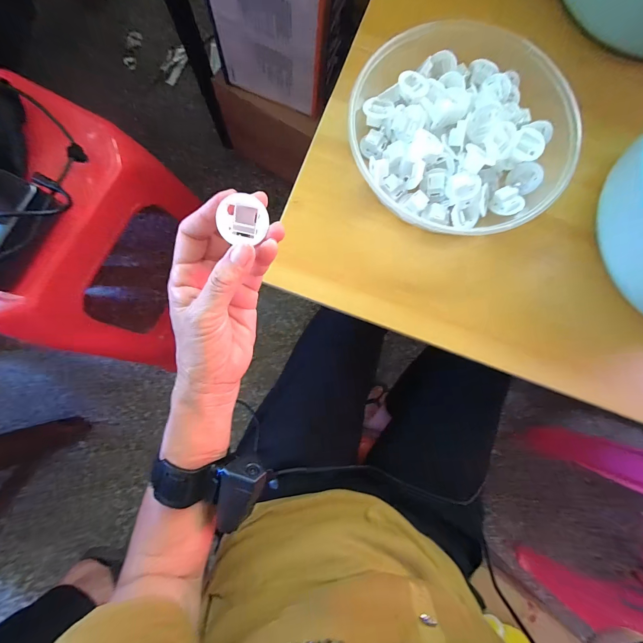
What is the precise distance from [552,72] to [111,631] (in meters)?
0.57

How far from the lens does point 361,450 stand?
50.5 centimetres

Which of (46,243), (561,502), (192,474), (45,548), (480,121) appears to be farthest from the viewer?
(561,502)

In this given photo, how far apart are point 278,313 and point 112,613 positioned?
0.69 meters

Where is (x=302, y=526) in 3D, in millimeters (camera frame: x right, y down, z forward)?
(-21, 229, 334)

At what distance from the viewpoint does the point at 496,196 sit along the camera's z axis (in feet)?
1.04

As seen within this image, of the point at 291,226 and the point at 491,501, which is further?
the point at 491,501

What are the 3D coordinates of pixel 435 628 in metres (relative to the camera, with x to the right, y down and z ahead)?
(0.083, 0.223, 0.218)

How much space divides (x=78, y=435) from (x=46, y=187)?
25.70 inches

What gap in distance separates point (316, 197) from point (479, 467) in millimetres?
441

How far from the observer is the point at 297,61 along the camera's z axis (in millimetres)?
550

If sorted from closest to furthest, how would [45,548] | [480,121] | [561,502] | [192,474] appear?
[192,474] < [480,121] < [45,548] < [561,502]

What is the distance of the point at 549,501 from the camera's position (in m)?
0.84

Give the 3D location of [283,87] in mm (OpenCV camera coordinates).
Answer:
(-78, -476, 609)

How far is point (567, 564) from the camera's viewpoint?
79.6 cm

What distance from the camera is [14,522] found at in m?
0.73

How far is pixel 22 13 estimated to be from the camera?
574 mm

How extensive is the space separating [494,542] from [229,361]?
3.241ft

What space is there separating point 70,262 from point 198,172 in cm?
59.1

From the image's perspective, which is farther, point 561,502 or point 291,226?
point 561,502

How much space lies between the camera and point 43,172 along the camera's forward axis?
0.37 metres

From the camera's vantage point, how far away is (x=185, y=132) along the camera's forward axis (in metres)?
0.88

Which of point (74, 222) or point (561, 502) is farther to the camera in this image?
point (561, 502)
